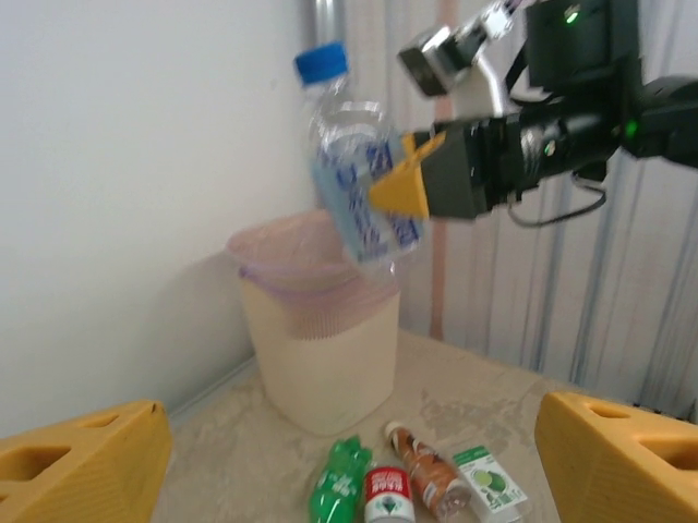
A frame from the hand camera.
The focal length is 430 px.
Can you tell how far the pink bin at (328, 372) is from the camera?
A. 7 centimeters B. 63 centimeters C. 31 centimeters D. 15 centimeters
B.
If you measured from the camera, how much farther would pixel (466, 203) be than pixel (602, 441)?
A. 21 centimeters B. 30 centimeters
A.
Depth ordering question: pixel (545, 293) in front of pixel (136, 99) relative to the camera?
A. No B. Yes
A.
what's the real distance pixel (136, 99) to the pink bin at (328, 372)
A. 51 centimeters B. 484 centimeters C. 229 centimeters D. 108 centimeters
A.
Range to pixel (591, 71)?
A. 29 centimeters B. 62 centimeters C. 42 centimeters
A.
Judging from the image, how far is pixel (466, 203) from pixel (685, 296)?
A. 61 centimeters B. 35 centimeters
A.
